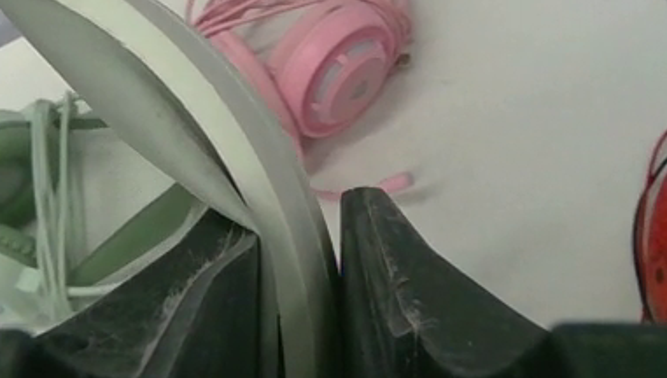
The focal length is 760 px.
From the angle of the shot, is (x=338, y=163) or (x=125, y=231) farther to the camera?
(x=338, y=163)

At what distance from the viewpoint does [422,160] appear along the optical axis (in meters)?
0.563

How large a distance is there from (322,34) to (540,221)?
0.197 meters

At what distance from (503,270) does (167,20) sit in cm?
43.1

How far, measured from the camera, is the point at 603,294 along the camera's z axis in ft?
1.662

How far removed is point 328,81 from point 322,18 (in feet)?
0.138

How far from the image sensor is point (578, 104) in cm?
55.7

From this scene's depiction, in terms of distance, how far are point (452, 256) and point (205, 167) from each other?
426 mm

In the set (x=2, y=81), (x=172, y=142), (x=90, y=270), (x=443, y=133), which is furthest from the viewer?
(x=2, y=81)

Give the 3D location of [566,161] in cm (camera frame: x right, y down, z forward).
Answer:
(16.5, -2.0, 54.3)

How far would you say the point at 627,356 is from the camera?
34 mm

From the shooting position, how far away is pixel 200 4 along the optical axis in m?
0.643

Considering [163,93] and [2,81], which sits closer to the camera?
[163,93]

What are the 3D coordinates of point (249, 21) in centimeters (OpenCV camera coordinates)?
(-5.9, -11.8, 52.8)

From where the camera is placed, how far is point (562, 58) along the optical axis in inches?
22.52

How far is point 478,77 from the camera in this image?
57.9 centimetres

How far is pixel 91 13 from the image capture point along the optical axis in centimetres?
12.1

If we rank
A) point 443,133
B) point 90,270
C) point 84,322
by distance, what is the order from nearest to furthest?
point 84,322 < point 90,270 < point 443,133

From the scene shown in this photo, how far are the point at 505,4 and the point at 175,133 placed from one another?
518 millimetres

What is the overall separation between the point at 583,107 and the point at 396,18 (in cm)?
15.2

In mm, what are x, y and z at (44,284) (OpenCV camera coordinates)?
(-191, 62, 508)

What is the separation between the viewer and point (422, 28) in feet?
1.979
